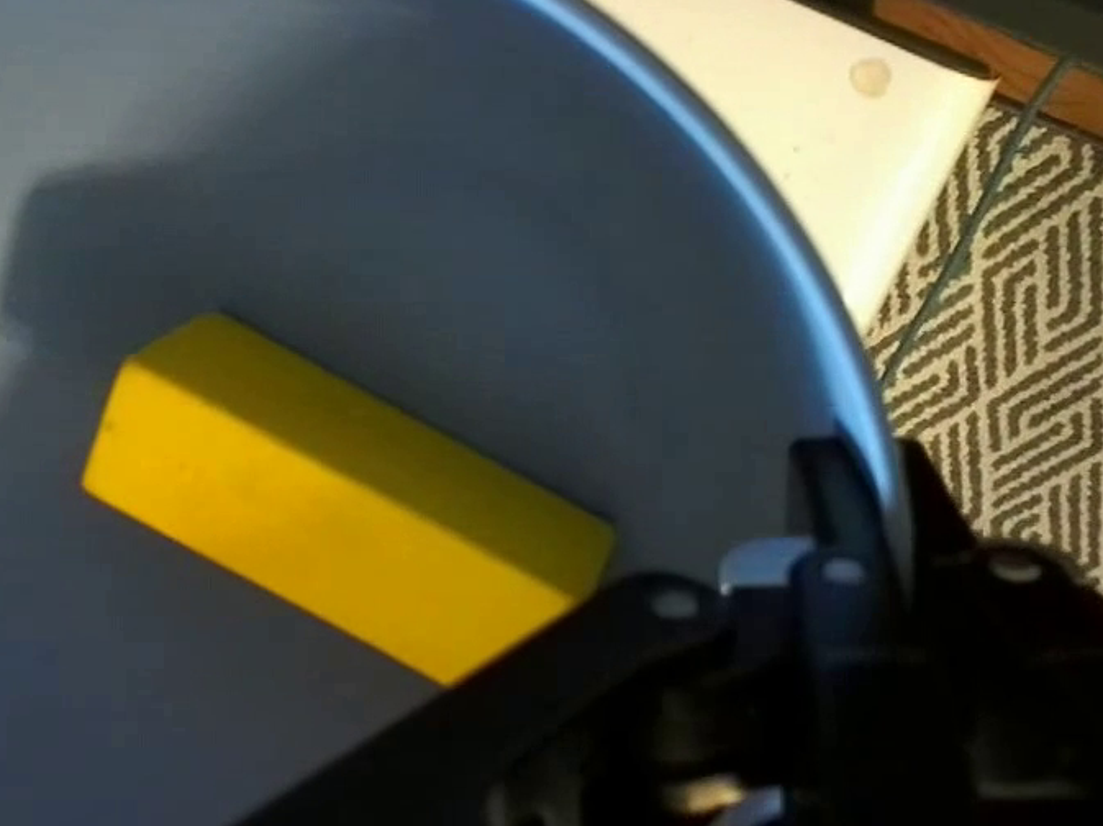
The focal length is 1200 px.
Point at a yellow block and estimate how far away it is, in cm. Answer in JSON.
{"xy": [333, 500], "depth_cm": 20.5}
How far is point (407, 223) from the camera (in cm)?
20.4
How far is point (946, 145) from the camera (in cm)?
39.8
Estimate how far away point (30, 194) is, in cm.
19.6
